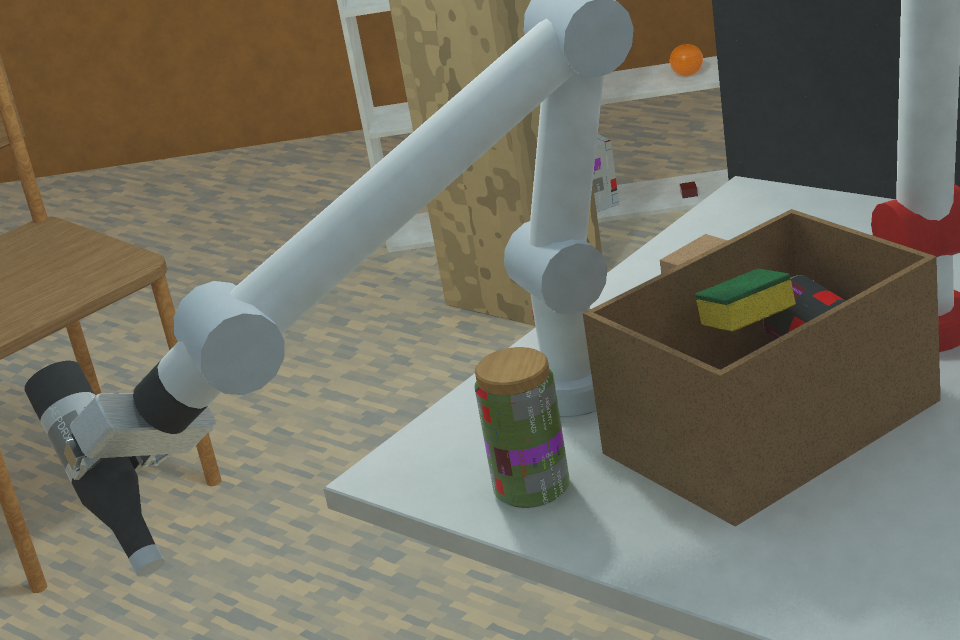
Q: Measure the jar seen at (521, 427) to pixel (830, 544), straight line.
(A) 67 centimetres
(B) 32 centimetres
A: (B) 32 centimetres
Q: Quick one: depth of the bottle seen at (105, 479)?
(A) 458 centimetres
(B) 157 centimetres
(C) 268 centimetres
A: (B) 157 centimetres
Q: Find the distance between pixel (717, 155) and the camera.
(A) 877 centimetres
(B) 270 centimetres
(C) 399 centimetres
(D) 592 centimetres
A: (C) 399 centimetres
